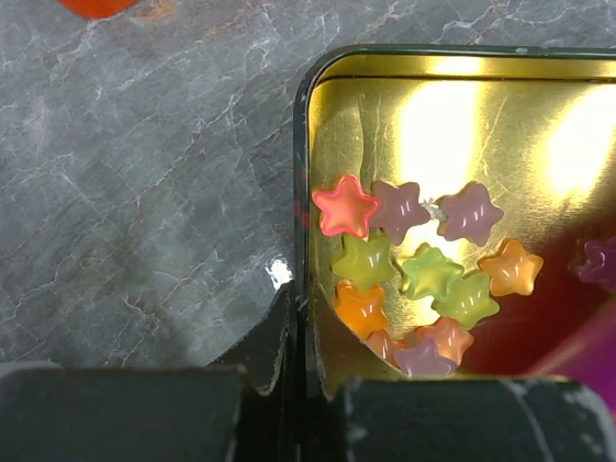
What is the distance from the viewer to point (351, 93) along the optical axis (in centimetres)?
15.6

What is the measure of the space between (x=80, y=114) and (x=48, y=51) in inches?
1.31

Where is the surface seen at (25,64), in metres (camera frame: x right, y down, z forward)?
(-0.133, -0.079, 0.202)

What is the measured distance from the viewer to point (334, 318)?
0.108 m

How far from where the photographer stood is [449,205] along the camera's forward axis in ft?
0.533

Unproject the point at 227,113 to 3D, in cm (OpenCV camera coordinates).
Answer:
(-3.6, -5.3, 19.6)

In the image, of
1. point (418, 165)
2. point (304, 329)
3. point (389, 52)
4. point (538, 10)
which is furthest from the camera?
point (538, 10)

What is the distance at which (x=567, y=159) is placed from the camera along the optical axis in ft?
0.533

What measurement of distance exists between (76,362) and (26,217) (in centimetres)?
7.3

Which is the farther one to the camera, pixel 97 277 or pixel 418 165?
pixel 97 277

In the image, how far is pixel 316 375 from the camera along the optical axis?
0.074 meters

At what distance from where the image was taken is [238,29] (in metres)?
0.194

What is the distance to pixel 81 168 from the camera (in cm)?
20.2

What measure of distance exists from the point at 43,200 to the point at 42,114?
4.0 cm

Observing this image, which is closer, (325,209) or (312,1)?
(325,209)

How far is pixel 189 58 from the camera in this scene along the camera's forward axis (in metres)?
0.196

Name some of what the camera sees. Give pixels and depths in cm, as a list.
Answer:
- worktop (115, 194): 20.1 cm
- gold tin (478, 117): 15.8 cm
- candies (430, 271): 16.2 cm

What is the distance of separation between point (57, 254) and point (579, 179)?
0.229 m
